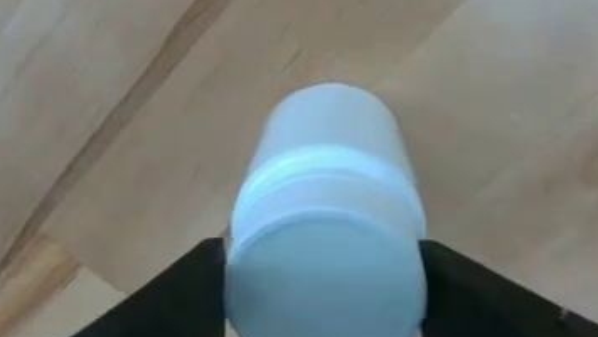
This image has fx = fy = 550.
### Is point (578, 36) less than 5 in from the camera? Format: JSON
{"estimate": false}

### Seen from the camera, which is farther off, the white cap @ (322, 251) or point (403, 160)? Format: JSON
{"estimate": "point (403, 160)"}

### Point (24, 159) and point (497, 51): which of them is farther from the lens? Format: JSON
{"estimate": "point (24, 159)"}

### I want to know how far the white cap @ (322, 251) is from point (403, 160). Give it in inches. Format: JSON
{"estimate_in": 1.6}

### Identify the one closer to the camera: point (416, 250) or point (469, 61). Format: JSON
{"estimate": "point (416, 250)"}

### distance from camera to point (165, 160)? Give it in inches. Format: JSON
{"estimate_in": 6.9}

